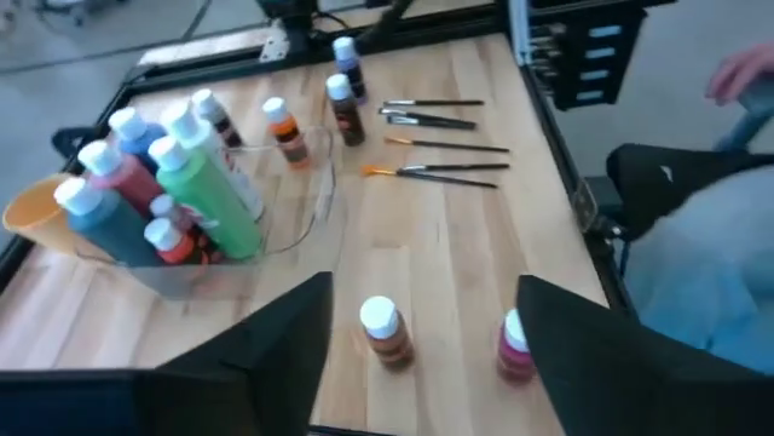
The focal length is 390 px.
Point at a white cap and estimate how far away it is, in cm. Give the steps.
Position in the image: (380, 321)
Edges: (379, 296), (379, 338)
Span in the image = 338 − 296 = 42 px
Physical span ≈ 3.2 cm
Depth = focal length × physical span / span in the image = 390 × 3.2 / 42 = 29.7 cm
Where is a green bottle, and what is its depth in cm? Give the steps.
Position in the image: (189, 176)
Edges: (188, 213), (225, 179)
Span in the image = √((225 − 188)² + (213 − 179)²) = 50 px
Physical span ≈ 5.0 cm
Depth = focal length × physical span / span in the image = 390 × 5.0 / 50 = 39.0 cm
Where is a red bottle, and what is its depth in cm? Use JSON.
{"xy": [119, 173], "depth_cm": 38.6}
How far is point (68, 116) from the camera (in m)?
2.525
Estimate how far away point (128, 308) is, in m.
0.461
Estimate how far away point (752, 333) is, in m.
0.477
